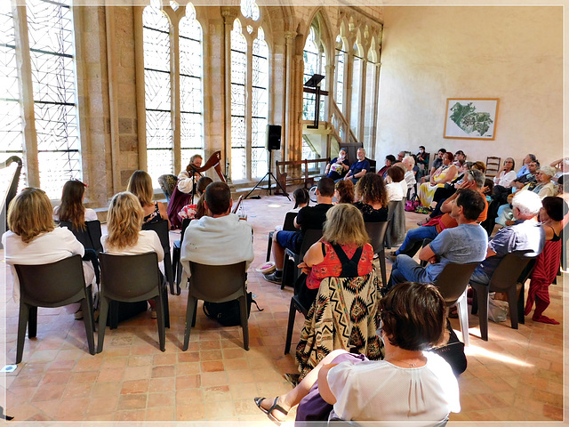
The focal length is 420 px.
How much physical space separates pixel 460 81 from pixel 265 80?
632 centimetres

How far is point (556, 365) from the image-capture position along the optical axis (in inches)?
122

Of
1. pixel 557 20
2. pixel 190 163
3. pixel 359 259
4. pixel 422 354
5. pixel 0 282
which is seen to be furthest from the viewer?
pixel 557 20

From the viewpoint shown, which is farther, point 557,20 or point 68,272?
point 557,20

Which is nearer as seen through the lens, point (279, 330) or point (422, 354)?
point (422, 354)

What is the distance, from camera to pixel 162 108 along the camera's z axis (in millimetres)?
8359

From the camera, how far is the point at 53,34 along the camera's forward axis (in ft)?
21.6

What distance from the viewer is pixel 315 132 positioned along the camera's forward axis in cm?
1240

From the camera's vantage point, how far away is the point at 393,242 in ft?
18.5

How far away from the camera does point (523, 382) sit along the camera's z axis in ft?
9.39

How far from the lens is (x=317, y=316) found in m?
2.63

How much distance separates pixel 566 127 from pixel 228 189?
11.7 meters

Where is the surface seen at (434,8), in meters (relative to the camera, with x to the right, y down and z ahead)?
(4.70, -6.44, 13.11)

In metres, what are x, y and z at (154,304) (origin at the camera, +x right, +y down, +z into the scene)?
(-1.13, 0.79, 3.63)

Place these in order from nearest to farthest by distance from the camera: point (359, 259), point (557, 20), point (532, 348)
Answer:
1. point (359, 259)
2. point (532, 348)
3. point (557, 20)

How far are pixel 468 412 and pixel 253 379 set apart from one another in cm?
134

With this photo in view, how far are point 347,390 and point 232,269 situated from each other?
1.67 metres

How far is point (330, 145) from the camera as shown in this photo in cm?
1327

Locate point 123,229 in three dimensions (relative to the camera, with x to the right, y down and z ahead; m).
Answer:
(-1.13, 0.12, 2.93)

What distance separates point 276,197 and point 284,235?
597 centimetres

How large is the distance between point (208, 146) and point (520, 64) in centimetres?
923

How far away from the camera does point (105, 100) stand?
23.1 feet
